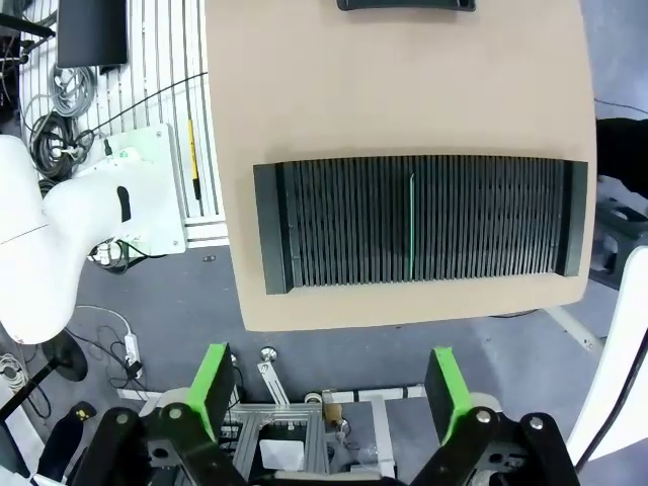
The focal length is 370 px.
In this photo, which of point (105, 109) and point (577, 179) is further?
point (105, 109)

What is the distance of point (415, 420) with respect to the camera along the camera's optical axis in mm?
1713

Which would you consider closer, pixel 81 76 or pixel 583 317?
pixel 81 76

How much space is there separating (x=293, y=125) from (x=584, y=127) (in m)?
0.459

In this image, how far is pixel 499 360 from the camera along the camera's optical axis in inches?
62.71

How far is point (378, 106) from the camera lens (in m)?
0.467

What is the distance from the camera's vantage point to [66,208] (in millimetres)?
385

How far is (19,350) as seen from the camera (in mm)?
1722

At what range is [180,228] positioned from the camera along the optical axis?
2.156 ft

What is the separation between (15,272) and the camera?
0.960 feet

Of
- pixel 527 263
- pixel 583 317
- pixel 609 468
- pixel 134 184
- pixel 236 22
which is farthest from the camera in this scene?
pixel 609 468

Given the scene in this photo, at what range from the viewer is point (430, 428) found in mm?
1729

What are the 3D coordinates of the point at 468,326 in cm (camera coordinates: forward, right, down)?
(154.4, 63.2, 33.9)

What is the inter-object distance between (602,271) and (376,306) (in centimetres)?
129.8

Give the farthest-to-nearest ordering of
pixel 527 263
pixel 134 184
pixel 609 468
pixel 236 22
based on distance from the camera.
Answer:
pixel 609 468
pixel 134 184
pixel 527 263
pixel 236 22

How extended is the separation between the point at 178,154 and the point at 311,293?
360 mm

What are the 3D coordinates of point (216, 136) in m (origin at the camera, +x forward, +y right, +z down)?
(0.484, -0.158, -0.163)

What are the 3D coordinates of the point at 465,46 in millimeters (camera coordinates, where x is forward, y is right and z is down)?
(435, 194, -291)

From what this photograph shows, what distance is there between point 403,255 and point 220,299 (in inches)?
47.75

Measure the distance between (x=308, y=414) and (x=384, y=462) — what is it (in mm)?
467

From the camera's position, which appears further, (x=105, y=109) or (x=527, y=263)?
(x=105, y=109)

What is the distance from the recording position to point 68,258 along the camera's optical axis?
1.207 ft

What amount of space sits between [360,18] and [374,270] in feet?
1.173
